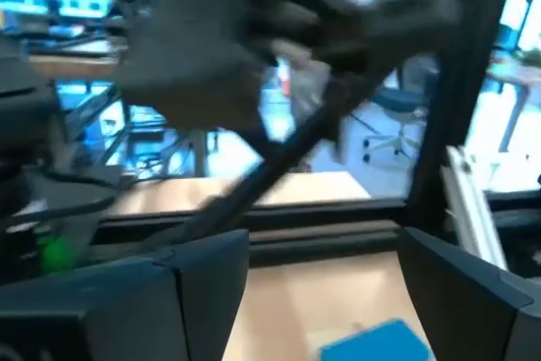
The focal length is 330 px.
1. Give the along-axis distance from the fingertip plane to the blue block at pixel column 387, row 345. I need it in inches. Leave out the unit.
2.0
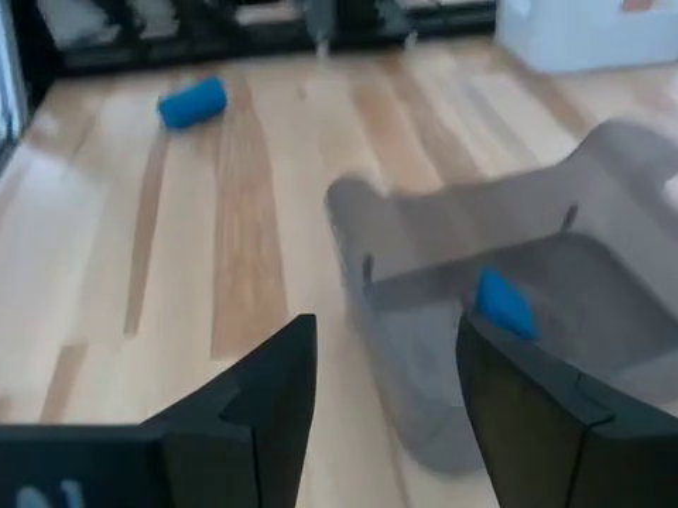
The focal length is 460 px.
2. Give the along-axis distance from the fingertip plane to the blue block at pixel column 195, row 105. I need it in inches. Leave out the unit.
13.9
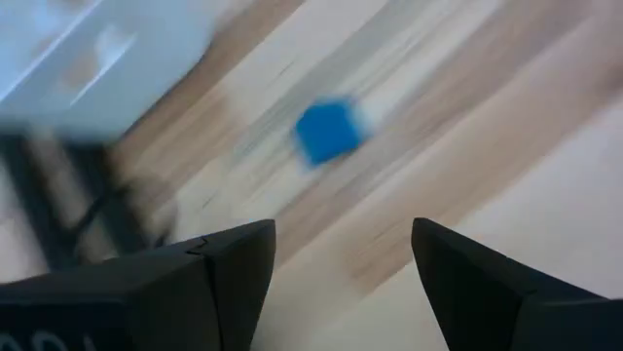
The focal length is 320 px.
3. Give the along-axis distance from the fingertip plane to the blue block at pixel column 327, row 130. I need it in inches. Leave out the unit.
4.0
